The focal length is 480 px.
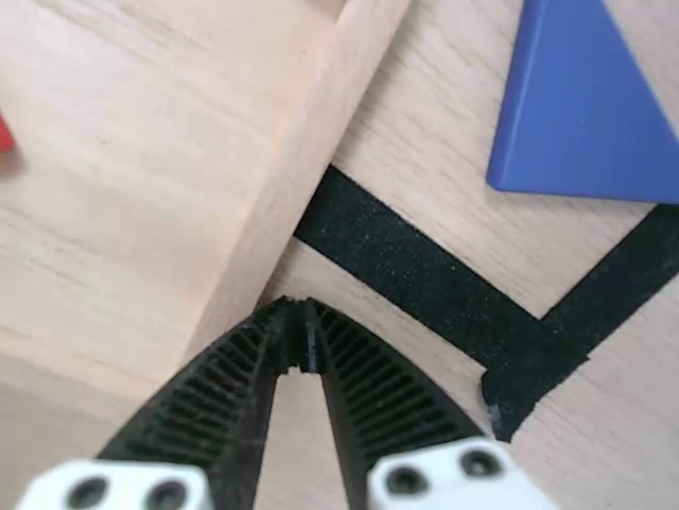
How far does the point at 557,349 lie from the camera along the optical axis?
0.13 m

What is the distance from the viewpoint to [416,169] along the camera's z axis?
108 millimetres

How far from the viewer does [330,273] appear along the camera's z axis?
118mm

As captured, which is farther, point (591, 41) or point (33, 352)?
point (33, 352)

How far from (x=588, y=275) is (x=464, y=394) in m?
0.04

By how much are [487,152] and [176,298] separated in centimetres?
8.1

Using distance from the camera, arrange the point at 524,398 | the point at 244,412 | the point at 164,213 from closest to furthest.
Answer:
1. the point at 244,412
2. the point at 164,213
3. the point at 524,398

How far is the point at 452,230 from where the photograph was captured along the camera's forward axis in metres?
0.11

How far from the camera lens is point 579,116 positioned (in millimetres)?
96

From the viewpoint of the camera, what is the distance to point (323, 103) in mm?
101

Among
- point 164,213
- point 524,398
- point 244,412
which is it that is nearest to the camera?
point 244,412

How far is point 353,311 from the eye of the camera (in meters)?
0.12

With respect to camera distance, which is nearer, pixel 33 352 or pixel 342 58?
pixel 342 58

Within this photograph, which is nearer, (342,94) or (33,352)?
(342,94)

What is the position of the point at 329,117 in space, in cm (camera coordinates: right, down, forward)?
(-0.1, -2.8, 10.3)

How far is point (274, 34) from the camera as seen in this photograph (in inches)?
3.78

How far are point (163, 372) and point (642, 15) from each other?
13.5cm

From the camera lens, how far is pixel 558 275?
0.12 m

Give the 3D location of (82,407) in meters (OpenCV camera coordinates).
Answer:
(-0.068, 0.043, 0.132)

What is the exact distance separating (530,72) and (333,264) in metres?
0.06

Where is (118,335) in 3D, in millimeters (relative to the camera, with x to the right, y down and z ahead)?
(-55, 22, 123)

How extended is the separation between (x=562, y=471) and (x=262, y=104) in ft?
0.44
